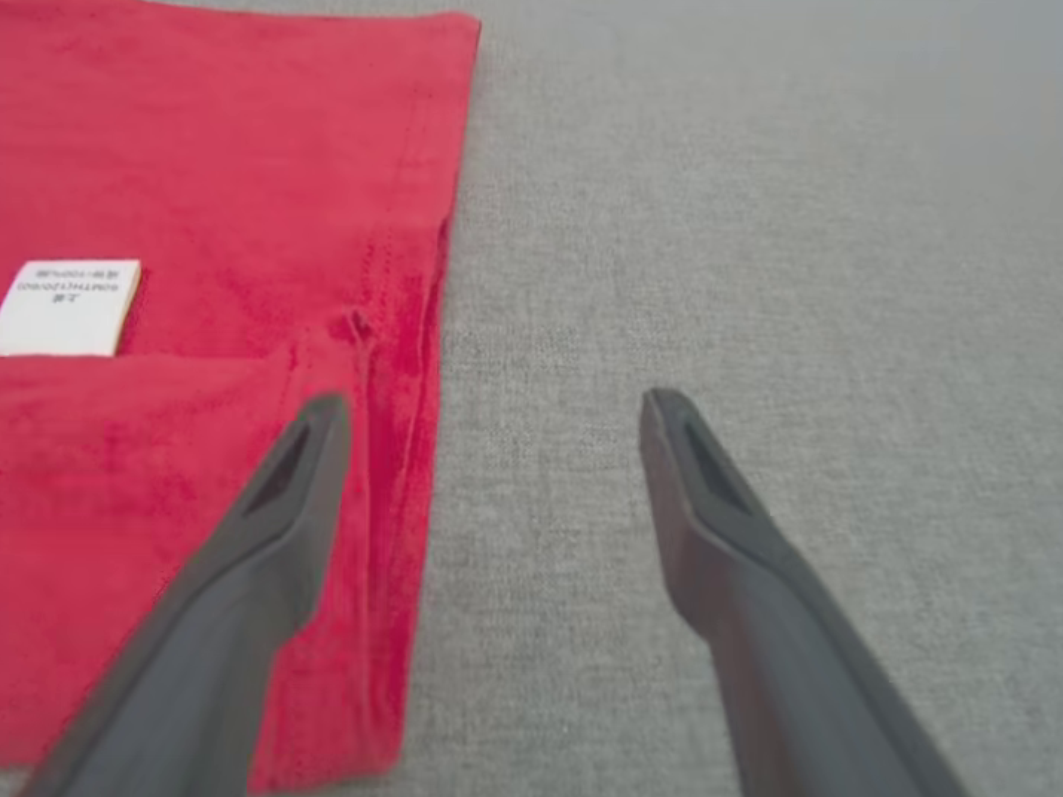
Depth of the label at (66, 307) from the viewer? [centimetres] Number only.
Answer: 16.1
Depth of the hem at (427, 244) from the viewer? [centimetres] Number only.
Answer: 18.3
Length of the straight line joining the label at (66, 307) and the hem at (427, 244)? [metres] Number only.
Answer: 0.083
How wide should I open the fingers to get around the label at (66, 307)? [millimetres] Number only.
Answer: 28
